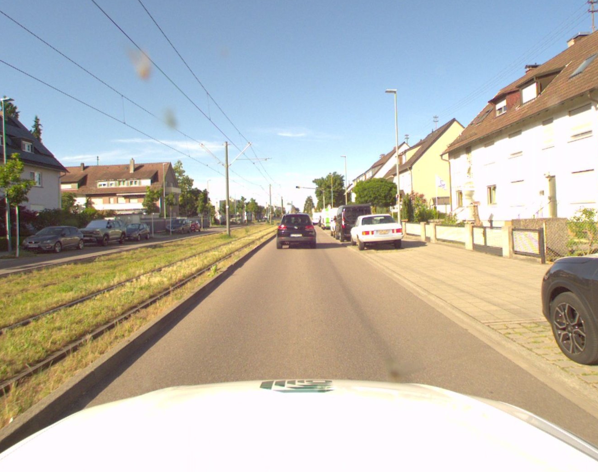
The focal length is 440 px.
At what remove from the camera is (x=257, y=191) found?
79069 millimetres

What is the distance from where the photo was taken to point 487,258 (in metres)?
13.0

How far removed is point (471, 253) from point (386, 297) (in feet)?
25.1

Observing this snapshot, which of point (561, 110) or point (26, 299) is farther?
point (561, 110)

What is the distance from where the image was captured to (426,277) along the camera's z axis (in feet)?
33.0

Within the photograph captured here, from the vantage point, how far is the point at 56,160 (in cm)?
4196

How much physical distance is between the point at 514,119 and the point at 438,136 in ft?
73.3

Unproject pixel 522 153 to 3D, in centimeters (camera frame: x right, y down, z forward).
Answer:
(1189, -435, 2348)

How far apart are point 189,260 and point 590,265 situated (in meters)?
13.2

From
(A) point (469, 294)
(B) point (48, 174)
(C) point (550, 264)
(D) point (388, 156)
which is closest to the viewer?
(C) point (550, 264)

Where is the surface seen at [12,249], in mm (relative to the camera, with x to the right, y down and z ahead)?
(-16787, 724, 25536)

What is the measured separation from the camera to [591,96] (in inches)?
699

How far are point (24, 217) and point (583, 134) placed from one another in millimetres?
31697

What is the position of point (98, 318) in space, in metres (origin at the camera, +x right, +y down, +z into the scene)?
(-3.08, 1.24, 6.79)

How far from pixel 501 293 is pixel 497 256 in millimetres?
5908

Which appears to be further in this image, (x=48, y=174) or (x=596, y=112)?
(x=48, y=174)

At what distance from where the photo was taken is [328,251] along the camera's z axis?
1827 centimetres

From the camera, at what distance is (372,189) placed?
3927 cm

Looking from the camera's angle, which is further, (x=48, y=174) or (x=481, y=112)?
(x=48, y=174)

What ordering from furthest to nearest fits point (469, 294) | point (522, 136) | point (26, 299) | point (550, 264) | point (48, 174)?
point (48, 174) → point (522, 136) → point (26, 299) → point (469, 294) → point (550, 264)

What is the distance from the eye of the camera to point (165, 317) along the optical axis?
6.34m

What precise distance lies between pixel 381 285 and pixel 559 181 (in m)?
15.7

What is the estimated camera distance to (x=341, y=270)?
39.7 feet
